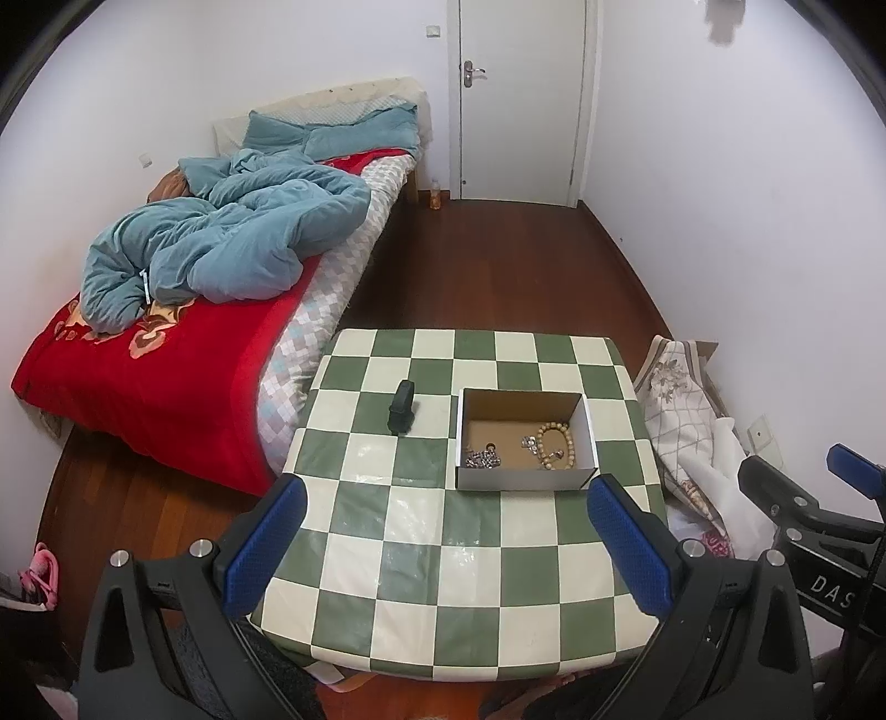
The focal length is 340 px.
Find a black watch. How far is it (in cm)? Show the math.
Position in the image: (402, 409)
Opposite edges: (400, 435), (401, 380)
Size in the image = √((401 − 400)² + (435 − 380)²) = 55 px
Physical size ≈ 8.2 cm
Depth = focal length × physical size ÷ size in the image = 340 × 8.2 ÷ 55 = 50.7 cm
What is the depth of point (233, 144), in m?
1.708
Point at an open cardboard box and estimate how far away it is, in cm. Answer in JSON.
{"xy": [526, 485], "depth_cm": 42.6}
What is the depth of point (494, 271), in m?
1.594
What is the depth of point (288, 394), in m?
0.553
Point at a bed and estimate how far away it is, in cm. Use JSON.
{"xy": [166, 344], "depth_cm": 57.8}
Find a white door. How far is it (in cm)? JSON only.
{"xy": [521, 100], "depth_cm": 161.7}
